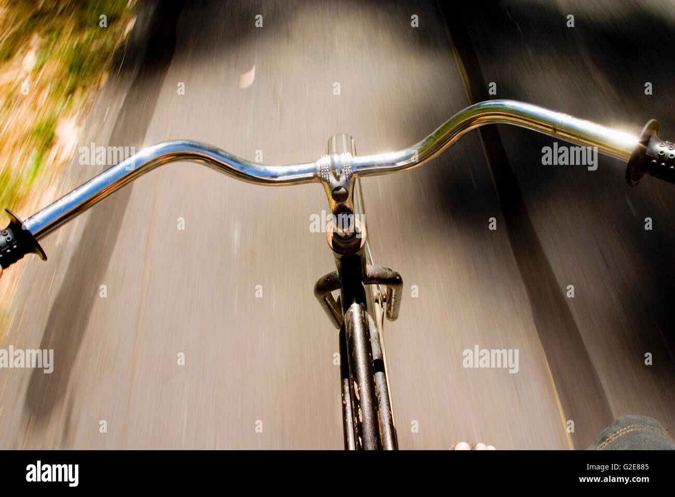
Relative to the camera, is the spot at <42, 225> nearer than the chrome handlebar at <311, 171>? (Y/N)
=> Y
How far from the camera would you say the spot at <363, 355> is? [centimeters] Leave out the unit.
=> 48.6
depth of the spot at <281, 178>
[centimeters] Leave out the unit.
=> 47.1
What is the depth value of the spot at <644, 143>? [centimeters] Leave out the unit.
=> 37.1
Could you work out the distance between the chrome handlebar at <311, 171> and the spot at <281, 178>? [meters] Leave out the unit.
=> 0.025
